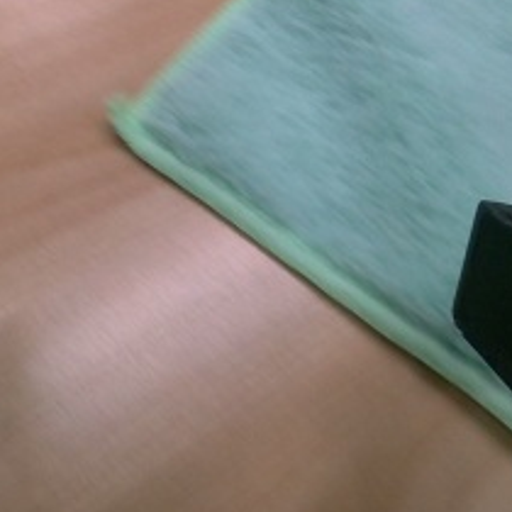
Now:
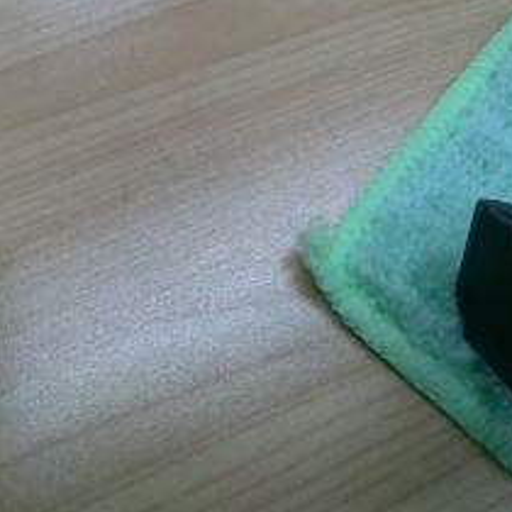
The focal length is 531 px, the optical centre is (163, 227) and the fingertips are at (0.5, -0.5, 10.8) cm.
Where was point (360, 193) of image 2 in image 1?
[151, 78]
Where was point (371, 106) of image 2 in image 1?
[165, 22]
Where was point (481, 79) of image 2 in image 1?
out of view
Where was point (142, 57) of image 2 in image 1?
[4, 7]
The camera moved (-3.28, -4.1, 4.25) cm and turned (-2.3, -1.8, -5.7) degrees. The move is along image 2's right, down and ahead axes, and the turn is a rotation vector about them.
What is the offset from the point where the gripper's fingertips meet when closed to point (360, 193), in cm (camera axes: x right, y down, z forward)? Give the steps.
Same point in image 1: (151, 78)
Lens distortion: small
Without the rotation = (151, 78) rotated by (2.3, 1.8, 5.7) degrees = (184, 55)
Parallax in x = 184 - 360 = -176 px
Pixels from centre = 184 - 163 = 21 px
Depth = (focal length * move right - pixels from centre * move ahead) / parallax = (531 * (-3.28) - 21 * 4.25) / (-176) = (-1741.68 - 89.25) / (-176) = -1830.93 / (-176) = 10.4 cm
Right of the camera = (x - centre x) * depth / focal length = (360 - 163) * 10.4 / 531 = 3.9 cm
Down from the camera = (y - centre y) * depth / focal length = (193 - 227) * 10.4 / 531 = -0.7 cm
Offset = (right, down, depth) - fingertips = (3.9, -0.7, 10.4) - (0.5, -0.5, 10.8) = (3.4, -0.2, -0.4) cm
Between the fingers? maybe
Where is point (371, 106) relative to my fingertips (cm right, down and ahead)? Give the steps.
Same point in image 1: (165, 22)
Lens distortion: small
Without the rotation = (165, 22) rotated by (2.3, 1.8, 5.7) degrees = (204, -1)
Parallax in x = 204 - 371 = -167 px
Pixels from centre = 204 - 163 = 41 px
Depth = (focal length * move right - pixels from centre * move ahead) / parallax = (531 * (-3.28) - 41 * 4.25) / (-167) = (-1741.68 - 174.25) / (-167) = -1915.93 / (-167) = 11.5 cm
Right of the camera = (x - centre x) * depth / focal length = (371 - 163) * 11.5 / 531 = 4.5 cm
Down from the camera = (y - centre y) * depth / focal length = (106 - 227) * 11.5 / 531 = -2.6 cm
Offset = (right, down, depth) - fingertips = (4.5, -2.6, 11.5) - (0.5, -0.5, 10.8) = (4.0, -2.1, 0.7) cm
Between the fingers? no
